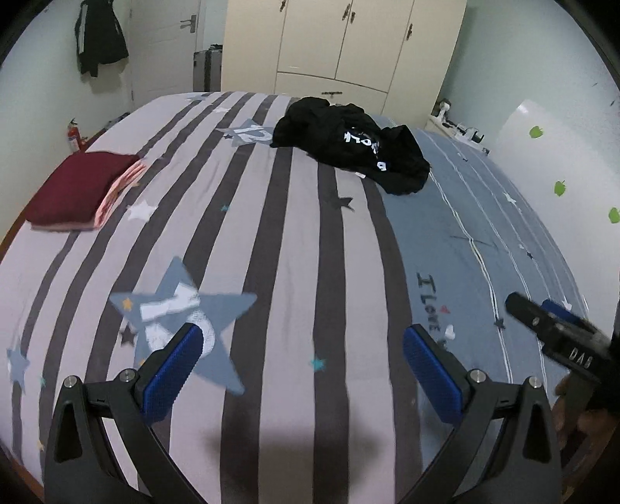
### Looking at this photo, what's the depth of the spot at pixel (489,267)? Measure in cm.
Estimated at 43.0 cm.

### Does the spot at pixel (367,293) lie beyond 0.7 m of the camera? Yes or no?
No

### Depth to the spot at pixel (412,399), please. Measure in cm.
That's 25.0 cm.

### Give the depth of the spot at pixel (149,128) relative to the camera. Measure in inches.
I'd say 23.1 in.

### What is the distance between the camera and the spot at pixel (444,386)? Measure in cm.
Looks like 7.1 cm.

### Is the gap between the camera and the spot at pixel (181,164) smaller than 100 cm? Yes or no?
Yes

